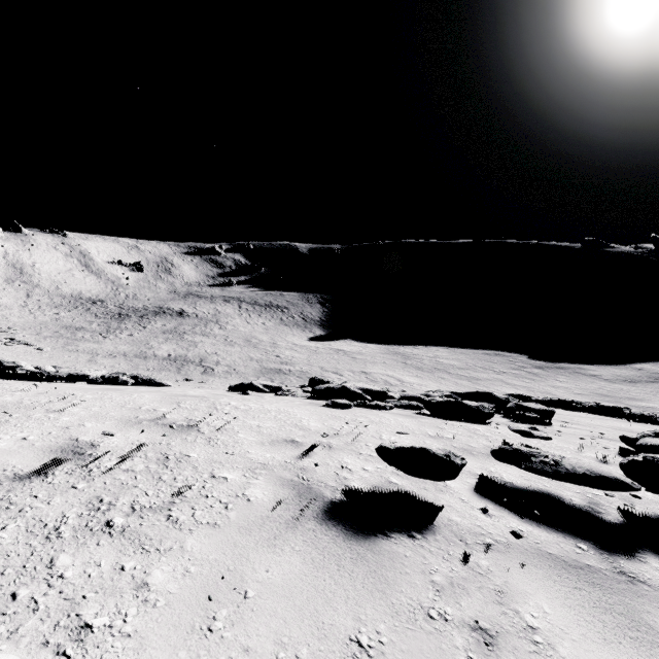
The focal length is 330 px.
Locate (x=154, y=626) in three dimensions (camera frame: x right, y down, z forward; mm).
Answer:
(-743, 1265, 1403)

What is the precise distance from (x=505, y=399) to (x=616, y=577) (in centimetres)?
832

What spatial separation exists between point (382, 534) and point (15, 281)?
87.1 m

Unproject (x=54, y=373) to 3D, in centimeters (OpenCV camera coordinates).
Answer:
(-667, 106, 798)

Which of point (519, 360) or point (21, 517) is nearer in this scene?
point (21, 517)

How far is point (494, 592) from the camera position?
181cm

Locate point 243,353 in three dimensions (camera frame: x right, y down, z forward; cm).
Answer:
(-1063, 299, 4072)

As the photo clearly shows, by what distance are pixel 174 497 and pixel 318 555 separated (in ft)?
3.86

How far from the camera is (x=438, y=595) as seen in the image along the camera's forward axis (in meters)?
1.73

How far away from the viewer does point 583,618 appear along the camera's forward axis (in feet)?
5.60

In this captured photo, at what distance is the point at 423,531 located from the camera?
7.55ft

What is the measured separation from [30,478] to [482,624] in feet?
10.3

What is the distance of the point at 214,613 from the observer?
1.50 m

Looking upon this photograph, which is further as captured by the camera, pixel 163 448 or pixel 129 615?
pixel 163 448

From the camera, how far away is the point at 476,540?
2287mm

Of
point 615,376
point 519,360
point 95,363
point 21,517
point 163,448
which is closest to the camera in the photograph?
point 21,517

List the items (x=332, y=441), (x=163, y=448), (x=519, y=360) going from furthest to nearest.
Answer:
(x=519, y=360) → (x=332, y=441) → (x=163, y=448)

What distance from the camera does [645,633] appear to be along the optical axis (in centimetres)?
166

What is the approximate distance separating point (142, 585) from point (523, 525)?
2627mm

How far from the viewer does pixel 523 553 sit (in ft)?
7.23

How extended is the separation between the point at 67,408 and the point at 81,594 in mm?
3570

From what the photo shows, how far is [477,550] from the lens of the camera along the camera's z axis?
217cm

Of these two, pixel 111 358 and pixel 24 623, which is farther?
pixel 111 358
